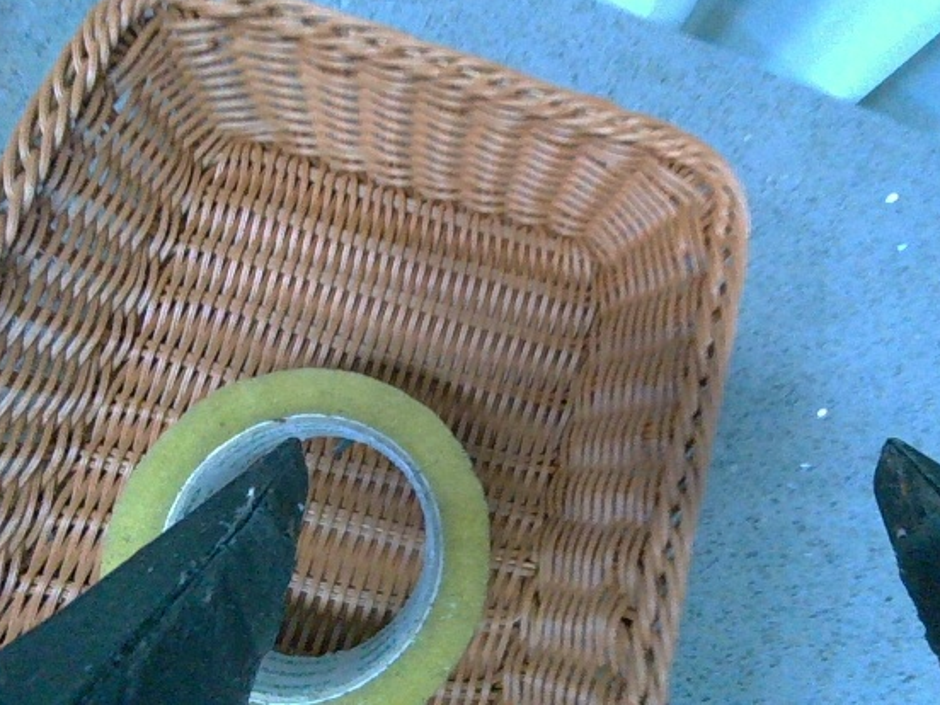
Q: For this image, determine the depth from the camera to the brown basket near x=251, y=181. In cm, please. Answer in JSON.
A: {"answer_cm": 27.9}
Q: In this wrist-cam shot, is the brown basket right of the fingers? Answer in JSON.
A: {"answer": false}
